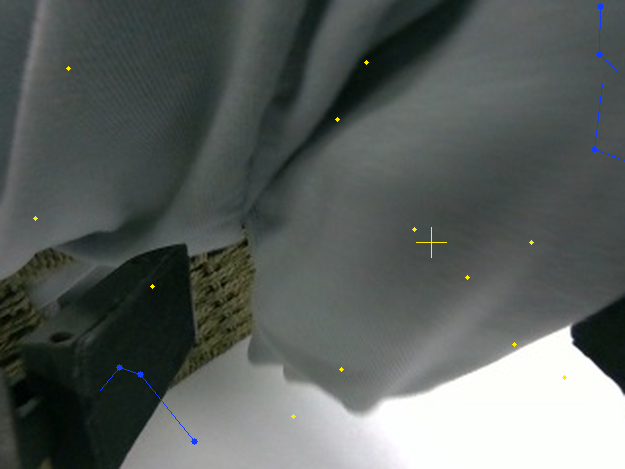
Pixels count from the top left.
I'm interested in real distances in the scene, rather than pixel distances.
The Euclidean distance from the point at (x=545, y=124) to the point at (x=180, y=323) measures 76mm.
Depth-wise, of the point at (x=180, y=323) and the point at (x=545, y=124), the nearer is the point at (x=545, y=124).
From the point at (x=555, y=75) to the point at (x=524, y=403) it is 207mm.
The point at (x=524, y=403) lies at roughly 215mm from the camera.
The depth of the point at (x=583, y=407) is 208mm.
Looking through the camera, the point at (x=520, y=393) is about 220mm away.
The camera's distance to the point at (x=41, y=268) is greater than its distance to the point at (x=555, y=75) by 130mm.
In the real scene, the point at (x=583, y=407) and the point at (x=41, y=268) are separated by 266mm, point to point.
